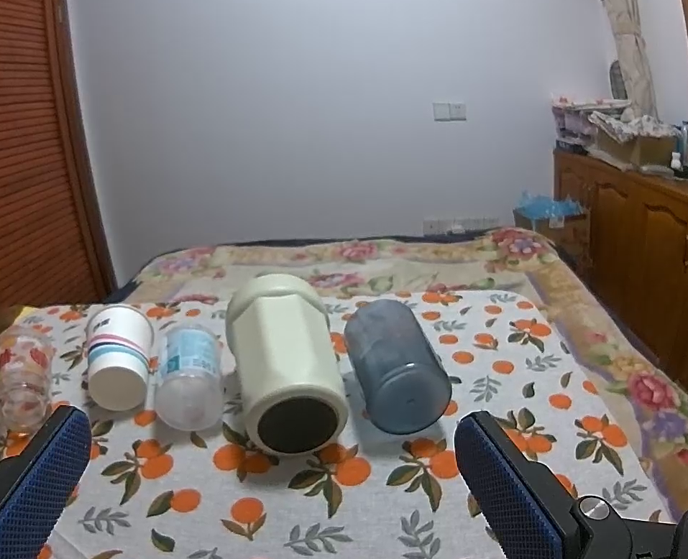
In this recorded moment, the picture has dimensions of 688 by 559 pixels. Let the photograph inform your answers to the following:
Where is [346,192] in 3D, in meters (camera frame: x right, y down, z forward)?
(0.020, -0.456, 2.293)

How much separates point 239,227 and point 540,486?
7.792 feet

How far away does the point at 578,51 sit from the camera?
78.04 inches

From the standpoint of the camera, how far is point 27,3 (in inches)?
35.35

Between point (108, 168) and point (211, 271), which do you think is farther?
point (108, 168)

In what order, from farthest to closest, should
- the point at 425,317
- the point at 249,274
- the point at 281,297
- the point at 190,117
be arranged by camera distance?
1. the point at 190,117
2. the point at 249,274
3. the point at 425,317
4. the point at 281,297

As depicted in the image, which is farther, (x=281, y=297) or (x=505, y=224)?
(x=505, y=224)

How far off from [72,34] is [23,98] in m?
1.409

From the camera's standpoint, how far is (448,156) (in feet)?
7.294

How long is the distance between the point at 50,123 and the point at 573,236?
2.103 m

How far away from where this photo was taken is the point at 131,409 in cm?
34.3

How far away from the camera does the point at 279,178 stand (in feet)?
7.414

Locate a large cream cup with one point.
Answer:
[287,363]

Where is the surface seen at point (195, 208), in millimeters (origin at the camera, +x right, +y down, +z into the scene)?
(-807, -396, 2305)

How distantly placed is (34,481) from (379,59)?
2.290 meters

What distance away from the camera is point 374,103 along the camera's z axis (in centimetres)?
212.0

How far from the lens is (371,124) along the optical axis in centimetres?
216.0

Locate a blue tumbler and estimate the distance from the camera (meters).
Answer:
(397, 368), 0.299 meters

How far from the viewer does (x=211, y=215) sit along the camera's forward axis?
2.327 metres
